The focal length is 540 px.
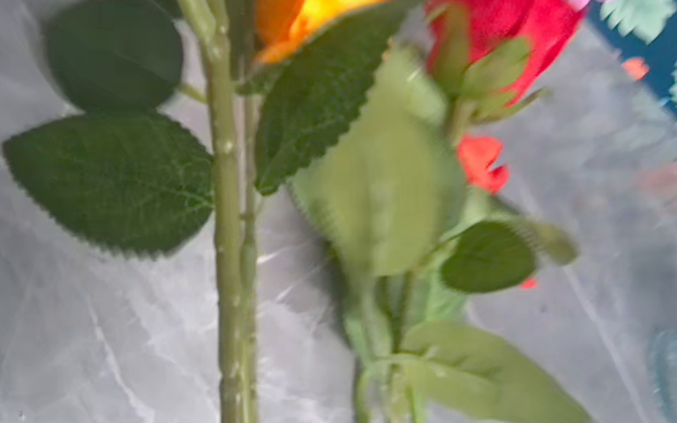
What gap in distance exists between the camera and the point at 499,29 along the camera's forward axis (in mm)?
212

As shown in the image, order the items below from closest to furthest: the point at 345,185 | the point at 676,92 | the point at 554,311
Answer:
the point at 345,185 → the point at 554,311 → the point at 676,92

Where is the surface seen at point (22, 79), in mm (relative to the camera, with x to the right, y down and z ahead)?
(-99, -39, 154)

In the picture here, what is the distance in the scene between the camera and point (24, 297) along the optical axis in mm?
145

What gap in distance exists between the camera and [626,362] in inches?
16.64

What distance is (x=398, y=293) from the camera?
7.94 inches

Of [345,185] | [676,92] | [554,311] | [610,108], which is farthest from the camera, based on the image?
[676,92]

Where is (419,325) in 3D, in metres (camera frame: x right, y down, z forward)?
(0.025, 0.036, 0.192)

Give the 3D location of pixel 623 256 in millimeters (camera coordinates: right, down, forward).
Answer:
(208, 32, 456)

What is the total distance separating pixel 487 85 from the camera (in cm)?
21.9

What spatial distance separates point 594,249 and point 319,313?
0.887 ft

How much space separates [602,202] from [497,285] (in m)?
0.297

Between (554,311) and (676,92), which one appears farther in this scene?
(676,92)

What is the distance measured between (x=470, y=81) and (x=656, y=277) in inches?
14.04

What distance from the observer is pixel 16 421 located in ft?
0.452

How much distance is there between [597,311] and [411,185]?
0.909 ft

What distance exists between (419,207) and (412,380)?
0.187ft

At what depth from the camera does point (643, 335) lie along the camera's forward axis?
0.453 m

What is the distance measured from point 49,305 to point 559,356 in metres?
0.306

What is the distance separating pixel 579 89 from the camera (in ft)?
1.512

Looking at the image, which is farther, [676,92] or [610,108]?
[676,92]

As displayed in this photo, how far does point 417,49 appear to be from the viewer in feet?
0.761

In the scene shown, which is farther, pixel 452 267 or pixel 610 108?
pixel 610 108
